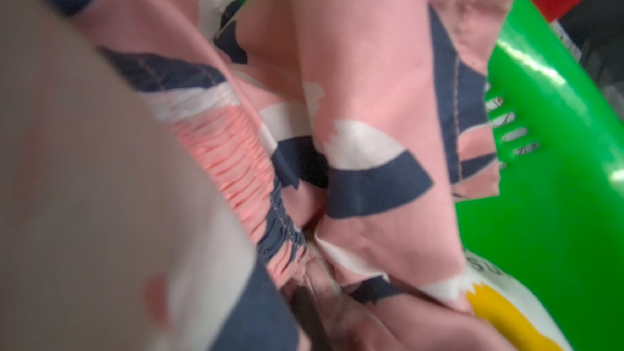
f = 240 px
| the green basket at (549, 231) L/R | Right. |
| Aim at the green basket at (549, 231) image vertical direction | Up. |
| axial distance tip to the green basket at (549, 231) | 1 cm. |
